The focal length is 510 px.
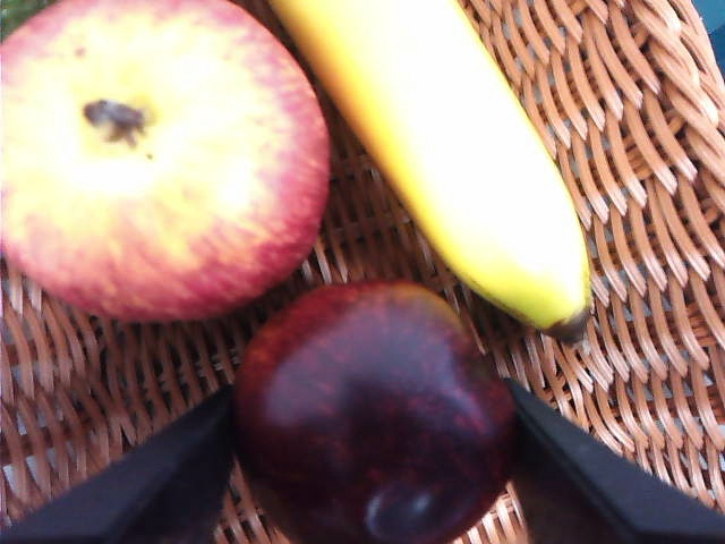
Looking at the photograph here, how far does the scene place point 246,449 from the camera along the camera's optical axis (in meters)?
0.097

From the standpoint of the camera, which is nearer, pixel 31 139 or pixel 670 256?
pixel 31 139

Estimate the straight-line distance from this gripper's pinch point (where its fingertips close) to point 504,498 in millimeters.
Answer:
62

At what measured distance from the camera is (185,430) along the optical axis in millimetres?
98

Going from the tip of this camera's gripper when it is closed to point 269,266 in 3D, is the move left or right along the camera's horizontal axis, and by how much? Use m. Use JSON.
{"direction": "left", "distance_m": 0.022}

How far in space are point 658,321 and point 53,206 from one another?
134 mm

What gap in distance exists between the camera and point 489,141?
0.118 m

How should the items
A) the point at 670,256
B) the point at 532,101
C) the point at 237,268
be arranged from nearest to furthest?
the point at 237,268 → the point at 670,256 → the point at 532,101

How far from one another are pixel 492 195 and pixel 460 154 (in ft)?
0.039

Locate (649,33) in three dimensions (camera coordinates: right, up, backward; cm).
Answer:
(6.1, 5.3, -11.3)

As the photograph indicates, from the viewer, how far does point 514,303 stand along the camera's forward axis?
0.123m

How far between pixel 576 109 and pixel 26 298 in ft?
0.491

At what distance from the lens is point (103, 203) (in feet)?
0.287

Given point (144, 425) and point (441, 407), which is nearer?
point (441, 407)

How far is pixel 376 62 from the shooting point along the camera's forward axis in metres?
0.119

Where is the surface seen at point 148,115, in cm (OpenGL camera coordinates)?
(-3.8, 2.7, -8.8)

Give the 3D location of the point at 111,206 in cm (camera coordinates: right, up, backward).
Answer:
(-4.4, 1.1, -8.8)

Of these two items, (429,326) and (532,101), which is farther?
(532,101)

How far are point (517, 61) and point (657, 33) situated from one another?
0.131ft

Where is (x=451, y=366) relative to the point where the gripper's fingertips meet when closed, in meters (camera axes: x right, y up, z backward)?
(0.014, 0.012, 0.027)

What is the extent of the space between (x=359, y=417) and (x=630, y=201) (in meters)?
0.087

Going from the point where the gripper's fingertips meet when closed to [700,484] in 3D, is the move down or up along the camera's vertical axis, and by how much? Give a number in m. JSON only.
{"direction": "down", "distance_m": 0.024}

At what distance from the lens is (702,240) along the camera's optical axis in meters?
0.115

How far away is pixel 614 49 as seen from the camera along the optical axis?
0.122 metres

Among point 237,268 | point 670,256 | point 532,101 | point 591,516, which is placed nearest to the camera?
point 591,516

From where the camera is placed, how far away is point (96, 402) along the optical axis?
0.462 feet

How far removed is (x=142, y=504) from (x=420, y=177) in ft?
0.282
